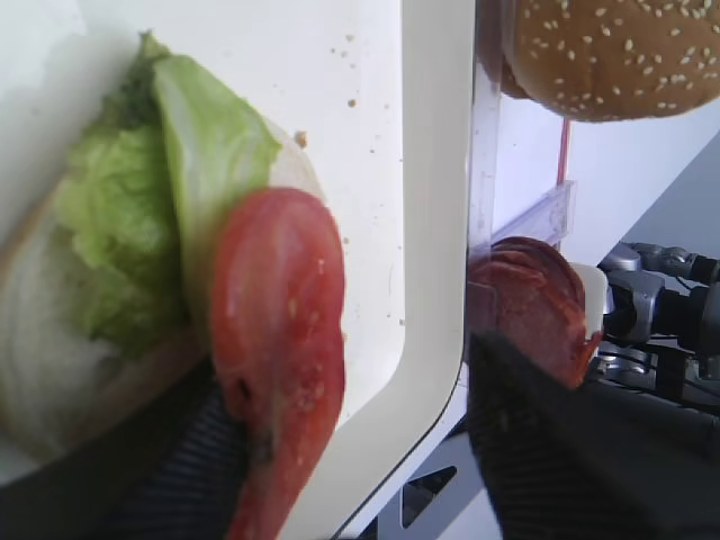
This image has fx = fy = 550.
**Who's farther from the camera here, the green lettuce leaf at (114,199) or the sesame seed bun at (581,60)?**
the sesame seed bun

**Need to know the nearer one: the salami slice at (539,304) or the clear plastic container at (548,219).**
the salami slice

